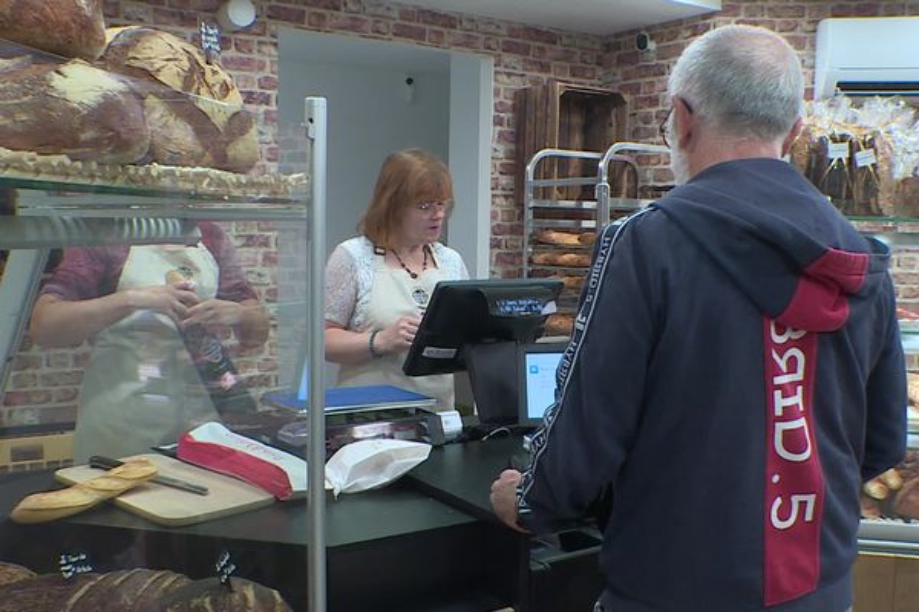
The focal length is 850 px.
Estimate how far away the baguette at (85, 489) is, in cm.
99.7
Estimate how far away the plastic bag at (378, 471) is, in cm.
166.1
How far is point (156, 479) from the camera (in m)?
1.100
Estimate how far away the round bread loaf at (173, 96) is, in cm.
105.4
